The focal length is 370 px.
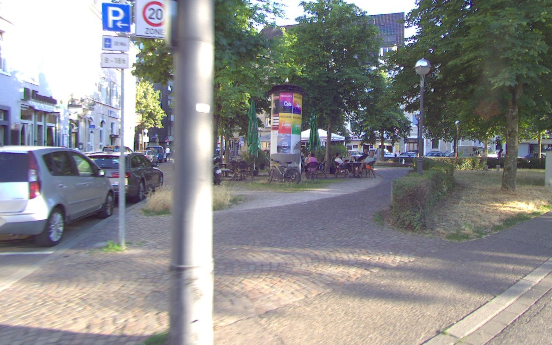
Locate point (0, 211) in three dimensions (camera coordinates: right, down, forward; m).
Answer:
(-3.97, 0.54, 5.42)

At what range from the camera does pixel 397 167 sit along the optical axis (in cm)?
2413

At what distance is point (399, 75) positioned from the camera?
436 inches

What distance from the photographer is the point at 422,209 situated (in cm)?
664

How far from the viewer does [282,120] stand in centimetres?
1542

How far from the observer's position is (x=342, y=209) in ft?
28.1

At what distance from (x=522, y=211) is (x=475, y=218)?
6.20ft

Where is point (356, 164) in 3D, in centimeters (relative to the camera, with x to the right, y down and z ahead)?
(448, -46, 2032)

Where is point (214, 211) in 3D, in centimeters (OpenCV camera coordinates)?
(-131, 81, 799)

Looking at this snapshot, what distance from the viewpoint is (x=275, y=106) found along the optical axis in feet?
50.8

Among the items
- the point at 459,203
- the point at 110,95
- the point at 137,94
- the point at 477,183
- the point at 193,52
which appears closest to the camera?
the point at 193,52

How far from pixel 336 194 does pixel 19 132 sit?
20.4m

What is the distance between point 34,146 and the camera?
590 centimetres

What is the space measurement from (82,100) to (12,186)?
2720 cm

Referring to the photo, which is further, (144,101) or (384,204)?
(144,101)

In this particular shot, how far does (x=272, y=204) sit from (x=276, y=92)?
757 cm

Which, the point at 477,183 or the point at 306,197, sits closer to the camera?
the point at 306,197

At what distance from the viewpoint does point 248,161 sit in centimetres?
2049

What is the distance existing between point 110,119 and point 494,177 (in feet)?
113

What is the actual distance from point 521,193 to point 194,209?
9556mm

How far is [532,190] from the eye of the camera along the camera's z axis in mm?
11603

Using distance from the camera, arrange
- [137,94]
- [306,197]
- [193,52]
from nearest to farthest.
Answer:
1. [193,52]
2. [306,197]
3. [137,94]

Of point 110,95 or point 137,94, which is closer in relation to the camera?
point 110,95
